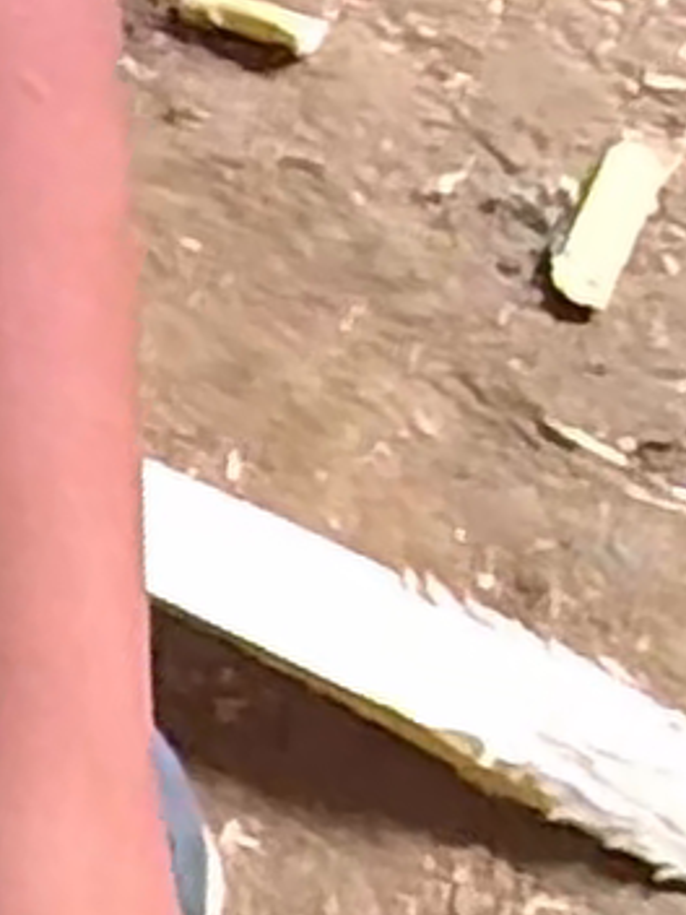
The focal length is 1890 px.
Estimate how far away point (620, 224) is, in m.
0.582
